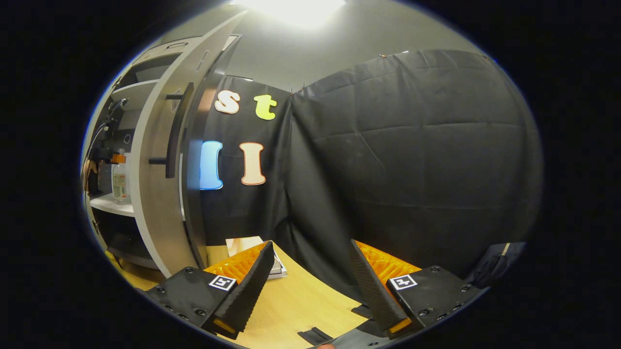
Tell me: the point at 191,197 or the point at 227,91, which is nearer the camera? I'd say the point at 191,197.
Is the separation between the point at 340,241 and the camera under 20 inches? No
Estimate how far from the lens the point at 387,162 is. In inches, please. Maybe 25.9 inches.
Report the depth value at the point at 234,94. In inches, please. 34.5 inches or so.
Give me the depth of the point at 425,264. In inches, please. Maybe 19.5 inches.
